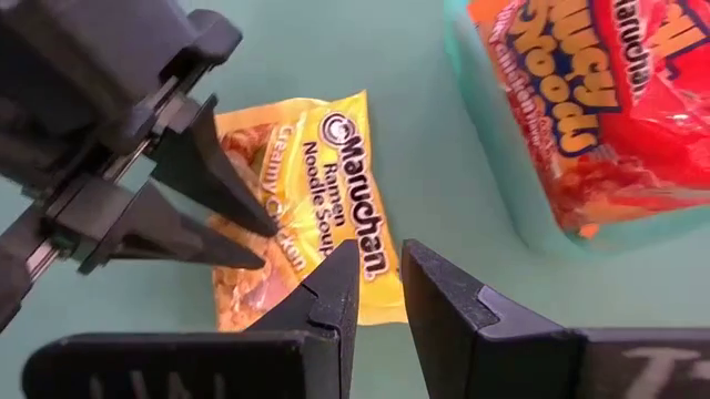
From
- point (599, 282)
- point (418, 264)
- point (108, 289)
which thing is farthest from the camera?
point (108, 289)

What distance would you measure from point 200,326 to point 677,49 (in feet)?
0.985

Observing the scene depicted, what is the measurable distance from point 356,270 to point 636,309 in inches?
8.01

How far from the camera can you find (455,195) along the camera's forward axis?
23.2cm

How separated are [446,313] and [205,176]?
15.5 cm

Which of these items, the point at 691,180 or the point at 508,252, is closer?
the point at 691,180

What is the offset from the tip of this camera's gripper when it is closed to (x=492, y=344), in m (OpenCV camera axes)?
(0.010, 0.003, -0.056)

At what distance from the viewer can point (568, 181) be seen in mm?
168

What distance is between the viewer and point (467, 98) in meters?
0.243

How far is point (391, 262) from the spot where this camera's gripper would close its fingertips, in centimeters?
10.0

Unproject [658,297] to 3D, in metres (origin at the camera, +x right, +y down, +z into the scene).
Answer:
(0.175, 0.056, 0.204)

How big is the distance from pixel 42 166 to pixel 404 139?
0.190m

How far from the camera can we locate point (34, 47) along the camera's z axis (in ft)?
0.338

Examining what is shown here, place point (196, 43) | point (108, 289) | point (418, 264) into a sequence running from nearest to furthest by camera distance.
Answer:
1. point (418, 264)
2. point (196, 43)
3. point (108, 289)

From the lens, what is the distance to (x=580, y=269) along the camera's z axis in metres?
0.212

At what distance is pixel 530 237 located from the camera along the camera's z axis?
0.215 meters

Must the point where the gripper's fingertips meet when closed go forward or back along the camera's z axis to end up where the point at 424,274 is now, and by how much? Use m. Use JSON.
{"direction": "back", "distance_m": 0.028}

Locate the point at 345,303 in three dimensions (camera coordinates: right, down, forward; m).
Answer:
(-0.002, 0.021, 0.072)

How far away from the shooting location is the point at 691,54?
0.167m

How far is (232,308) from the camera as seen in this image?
0.668 feet

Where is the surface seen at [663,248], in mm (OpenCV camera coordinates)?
(183, 29, 210)

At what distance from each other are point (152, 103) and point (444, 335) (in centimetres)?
16.2

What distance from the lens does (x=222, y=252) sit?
0.597 feet

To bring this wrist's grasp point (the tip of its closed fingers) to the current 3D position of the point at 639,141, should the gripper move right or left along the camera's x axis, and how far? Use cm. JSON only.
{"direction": "right", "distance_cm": 9.7}

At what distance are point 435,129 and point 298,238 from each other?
11.8 centimetres

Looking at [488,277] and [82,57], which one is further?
[488,277]

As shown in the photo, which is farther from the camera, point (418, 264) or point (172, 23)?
point (172, 23)
